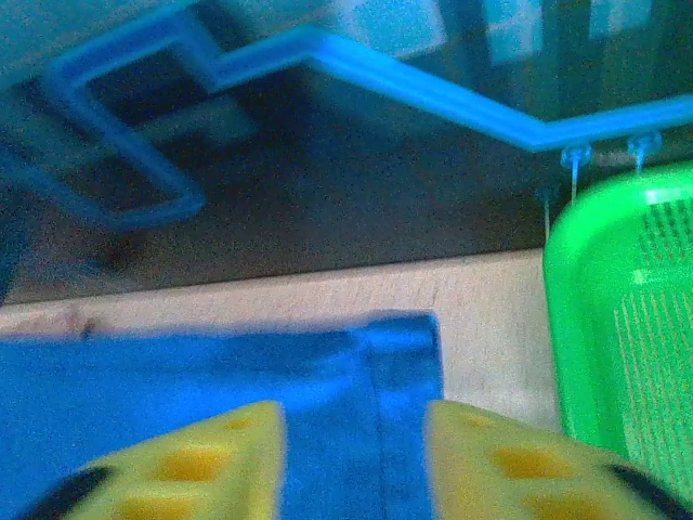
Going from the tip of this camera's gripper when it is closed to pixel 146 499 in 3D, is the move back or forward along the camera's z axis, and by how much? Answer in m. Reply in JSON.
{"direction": "back", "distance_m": 0.035}

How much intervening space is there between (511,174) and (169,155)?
24.1 cm

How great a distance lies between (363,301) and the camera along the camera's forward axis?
1.407 feet

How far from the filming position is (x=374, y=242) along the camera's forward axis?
39.2 cm

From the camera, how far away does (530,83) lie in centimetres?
22.2

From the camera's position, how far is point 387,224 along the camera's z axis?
36.2 centimetres

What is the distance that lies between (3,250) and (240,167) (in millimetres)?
377

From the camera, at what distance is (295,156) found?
29.3 centimetres

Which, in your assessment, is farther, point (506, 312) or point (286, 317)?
point (286, 317)

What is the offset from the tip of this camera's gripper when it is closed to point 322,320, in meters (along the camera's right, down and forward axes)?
(-0.028, 0.023, 0.347)

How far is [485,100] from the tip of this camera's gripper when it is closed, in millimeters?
203

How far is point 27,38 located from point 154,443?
0.257m

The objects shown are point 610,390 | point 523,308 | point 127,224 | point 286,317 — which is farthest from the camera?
point 286,317

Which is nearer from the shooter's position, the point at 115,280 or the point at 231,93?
the point at 231,93

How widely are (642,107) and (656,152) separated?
0.045 metres

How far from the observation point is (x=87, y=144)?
0.986 ft

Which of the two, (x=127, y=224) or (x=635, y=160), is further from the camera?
(x=127, y=224)

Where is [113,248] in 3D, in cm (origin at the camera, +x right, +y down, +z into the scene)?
(-25.5, -1.7, 45.7)

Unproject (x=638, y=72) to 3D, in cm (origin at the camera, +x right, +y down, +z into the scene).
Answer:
(14.5, -9.6, 20.9)

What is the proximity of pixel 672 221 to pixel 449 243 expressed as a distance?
0.162m

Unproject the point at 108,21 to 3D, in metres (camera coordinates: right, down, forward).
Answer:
(-0.120, -0.122, 0.211)

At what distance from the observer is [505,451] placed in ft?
0.230

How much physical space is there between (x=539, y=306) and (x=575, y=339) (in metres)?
0.112

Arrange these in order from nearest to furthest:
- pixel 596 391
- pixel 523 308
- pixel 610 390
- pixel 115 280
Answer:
pixel 596 391 < pixel 610 390 < pixel 523 308 < pixel 115 280

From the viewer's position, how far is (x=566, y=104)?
231mm

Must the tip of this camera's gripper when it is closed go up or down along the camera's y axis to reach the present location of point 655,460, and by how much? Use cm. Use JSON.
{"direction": "down", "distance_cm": 9.8}

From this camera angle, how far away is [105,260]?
0.486 m
